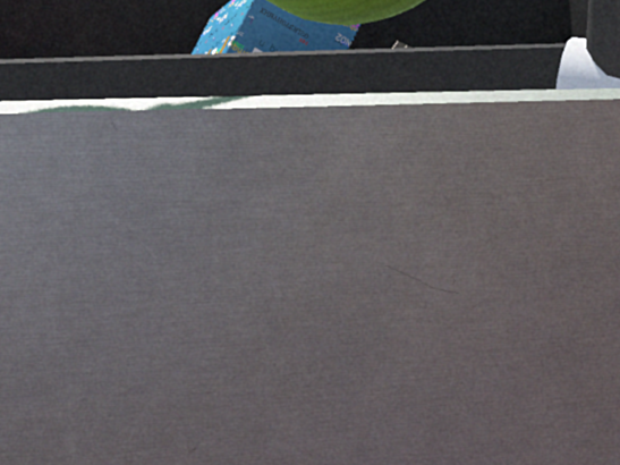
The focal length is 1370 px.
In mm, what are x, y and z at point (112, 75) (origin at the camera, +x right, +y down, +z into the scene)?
(-116, -92, 804)

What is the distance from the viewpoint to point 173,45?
120.8 centimetres

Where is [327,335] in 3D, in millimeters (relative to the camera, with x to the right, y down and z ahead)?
(7, 41, 550)

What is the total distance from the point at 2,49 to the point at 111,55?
0.09 metres

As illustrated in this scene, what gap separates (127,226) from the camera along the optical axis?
20.35 inches

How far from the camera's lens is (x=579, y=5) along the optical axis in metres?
1.28

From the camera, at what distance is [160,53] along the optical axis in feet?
3.96

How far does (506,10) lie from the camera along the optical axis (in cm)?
129.5

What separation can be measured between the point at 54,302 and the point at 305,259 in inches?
3.86

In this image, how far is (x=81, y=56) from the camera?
1.19 metres

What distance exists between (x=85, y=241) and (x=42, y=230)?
1.6cm

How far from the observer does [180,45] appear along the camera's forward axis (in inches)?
47.63

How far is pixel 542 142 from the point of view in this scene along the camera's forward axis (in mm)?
546

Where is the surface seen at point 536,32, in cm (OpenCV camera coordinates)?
(21.8, -19.3, 131.2)

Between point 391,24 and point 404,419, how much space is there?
746 millimetres

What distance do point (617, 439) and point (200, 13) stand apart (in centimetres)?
71.1

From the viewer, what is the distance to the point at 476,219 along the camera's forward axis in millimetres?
550
